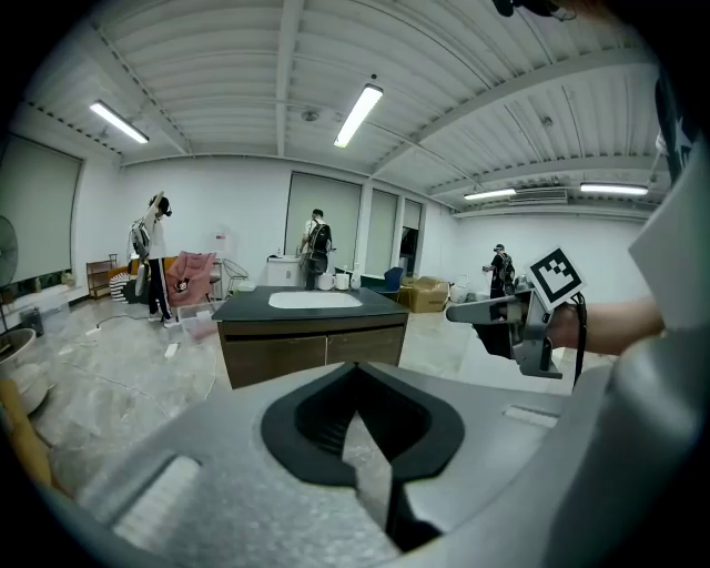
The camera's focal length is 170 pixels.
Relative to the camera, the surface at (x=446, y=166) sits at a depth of 2.69 m.
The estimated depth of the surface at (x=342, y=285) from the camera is 1.02 m.
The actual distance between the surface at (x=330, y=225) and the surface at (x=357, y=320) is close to 3.20 m.
